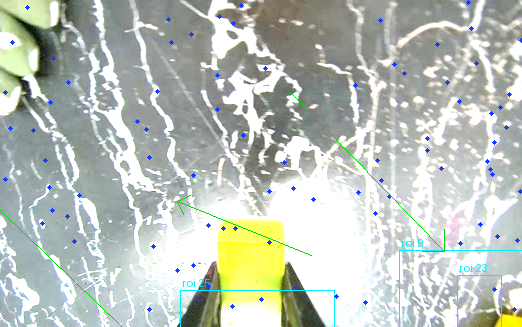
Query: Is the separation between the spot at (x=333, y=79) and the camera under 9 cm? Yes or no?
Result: no
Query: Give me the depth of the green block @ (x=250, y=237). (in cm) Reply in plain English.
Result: The distance between the lens and the green block @ (x=250, y=237) is 7.1 cm.
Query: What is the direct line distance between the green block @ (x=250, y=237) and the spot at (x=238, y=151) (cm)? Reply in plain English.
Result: The distance from the green block @ (x=250, y=237) to the spot at (x=238, y=151) is 7.3 cm.
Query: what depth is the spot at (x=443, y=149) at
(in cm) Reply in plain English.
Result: Along the camera's viewing axis, the spot at (x=443, y=149) is 12.1 cm out.
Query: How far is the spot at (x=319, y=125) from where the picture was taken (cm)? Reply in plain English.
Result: Along the camera's viewing axis, the spot at (x=319, y=125) is 12.5 cm out.
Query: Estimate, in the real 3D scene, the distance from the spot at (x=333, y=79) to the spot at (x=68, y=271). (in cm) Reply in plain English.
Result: The estimated distance from the spot at (x=68, y=271) to the spot at (x=333, y=79) is 27.3 cm.
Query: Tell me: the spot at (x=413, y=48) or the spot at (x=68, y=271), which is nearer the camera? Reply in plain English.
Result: When the spot at (x=413, y=48) and the spot at (x=68, y=271) are compared by distance to the camera, the closer is the spot at (x=413, y=48).
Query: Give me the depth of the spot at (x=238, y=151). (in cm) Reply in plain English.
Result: The spot at (x=238, y=151) lies at roughly 13.4 cm from the camera.
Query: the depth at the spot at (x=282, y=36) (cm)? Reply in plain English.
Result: Looking through the camera, the spot at (x=282, y=36) is about 11.6 cm away.
